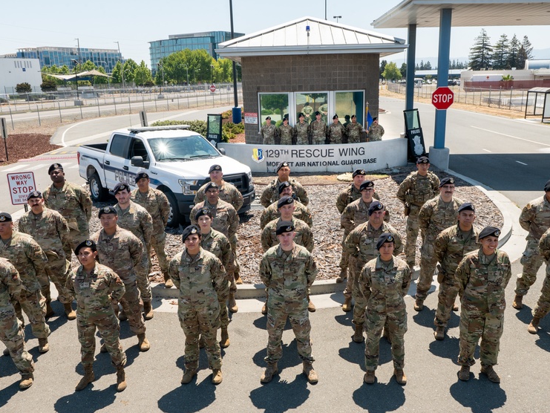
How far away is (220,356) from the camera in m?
6.21

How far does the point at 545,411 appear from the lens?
530 centimetres

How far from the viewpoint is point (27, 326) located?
790cm

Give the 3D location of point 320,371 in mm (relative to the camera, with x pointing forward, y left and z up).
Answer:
(6285, -583, -2123)

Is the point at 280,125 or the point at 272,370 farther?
the point at 280,125

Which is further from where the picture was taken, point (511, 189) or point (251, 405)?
point (511, 189)

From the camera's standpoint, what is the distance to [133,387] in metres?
6.12

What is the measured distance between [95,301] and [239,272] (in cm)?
335

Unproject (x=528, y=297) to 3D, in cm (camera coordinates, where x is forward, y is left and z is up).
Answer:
(823, -432, -155)

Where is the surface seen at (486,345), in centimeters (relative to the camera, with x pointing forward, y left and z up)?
(590, -258, -169)

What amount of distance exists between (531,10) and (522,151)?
21.5 ft

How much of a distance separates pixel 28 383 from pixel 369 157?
45.9ft

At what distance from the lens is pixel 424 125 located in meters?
35.0

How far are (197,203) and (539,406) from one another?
5.92 metres

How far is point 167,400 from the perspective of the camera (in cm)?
582

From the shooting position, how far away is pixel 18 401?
593cm

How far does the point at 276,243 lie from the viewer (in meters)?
7.45

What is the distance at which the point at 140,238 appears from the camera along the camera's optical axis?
824 centimetres

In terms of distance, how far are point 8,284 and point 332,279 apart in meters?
5.10

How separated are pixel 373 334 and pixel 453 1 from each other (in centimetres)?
1490

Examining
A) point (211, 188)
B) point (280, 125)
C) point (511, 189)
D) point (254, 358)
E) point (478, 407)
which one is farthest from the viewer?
point (280, 125)

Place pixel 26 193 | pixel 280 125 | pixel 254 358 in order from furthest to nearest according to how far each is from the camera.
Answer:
pixel 280 125 → pixel 26 193 → pixel 254 358
